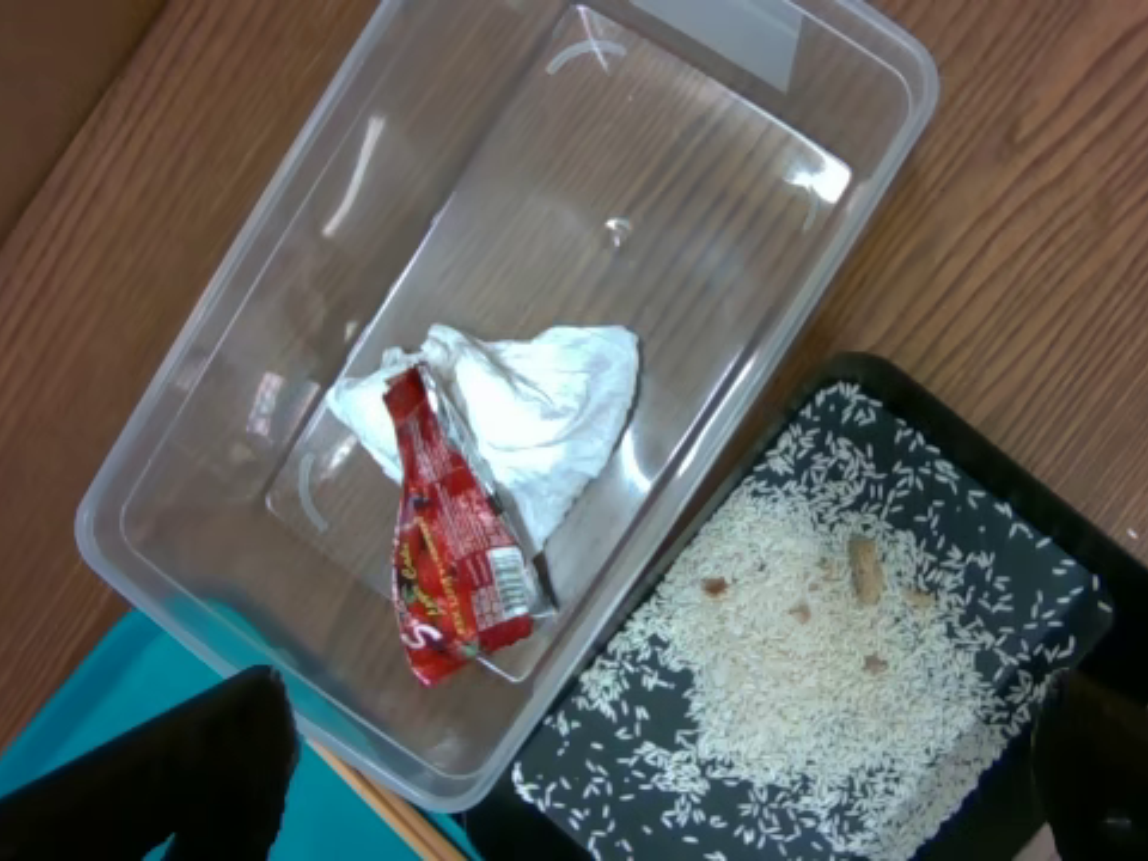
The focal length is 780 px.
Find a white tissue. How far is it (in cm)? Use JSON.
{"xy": [541, 391], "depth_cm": 34.7}
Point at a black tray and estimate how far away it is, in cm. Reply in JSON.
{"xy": [1137, 654], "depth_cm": 32.2}
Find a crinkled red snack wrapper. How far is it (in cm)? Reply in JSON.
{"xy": [462, 575], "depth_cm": 34.1}
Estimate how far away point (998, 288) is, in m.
0.350
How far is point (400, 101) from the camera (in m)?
0.304
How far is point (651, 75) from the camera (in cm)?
36.5
